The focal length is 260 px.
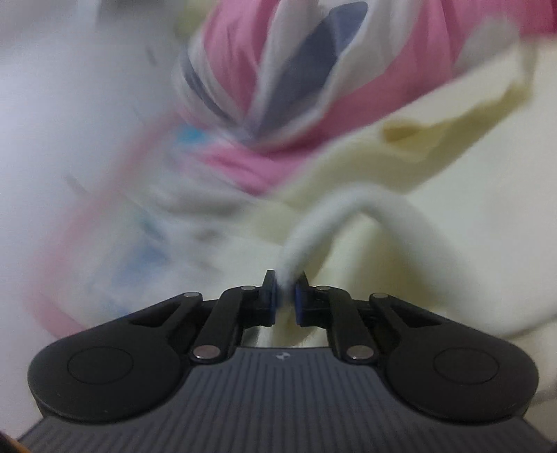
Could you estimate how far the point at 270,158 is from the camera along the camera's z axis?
337mm

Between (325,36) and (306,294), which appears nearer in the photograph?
(306,294)

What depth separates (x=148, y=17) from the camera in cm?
176.5

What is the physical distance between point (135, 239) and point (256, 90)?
1.126m

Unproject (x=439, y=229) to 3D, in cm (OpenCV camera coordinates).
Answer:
(9.4, 0.7, 13.8)

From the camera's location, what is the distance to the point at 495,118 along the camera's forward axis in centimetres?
14.1

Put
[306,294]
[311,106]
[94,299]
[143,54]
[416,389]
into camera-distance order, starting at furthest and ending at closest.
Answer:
1. [143,54]
2. [94,299]
3. [311,106]
4. [306,294]
5. [416,389]

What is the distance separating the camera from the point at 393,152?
19.6 centimetres

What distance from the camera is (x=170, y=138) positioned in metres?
1.467

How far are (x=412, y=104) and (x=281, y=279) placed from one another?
0.196 meters

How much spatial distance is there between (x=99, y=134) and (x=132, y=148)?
25.4cm

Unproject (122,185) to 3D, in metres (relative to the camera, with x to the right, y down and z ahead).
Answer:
(-0.878, -0.176, 1.203)

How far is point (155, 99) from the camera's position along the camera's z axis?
1.535 m

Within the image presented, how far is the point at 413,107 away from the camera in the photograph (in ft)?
0.640

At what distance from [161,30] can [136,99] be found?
3.475ft

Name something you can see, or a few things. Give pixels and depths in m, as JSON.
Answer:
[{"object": "cream garment", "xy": [434, 216], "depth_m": 0.152}]

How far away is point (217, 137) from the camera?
1.407ft

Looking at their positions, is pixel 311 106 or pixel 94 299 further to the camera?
pixel 94 299
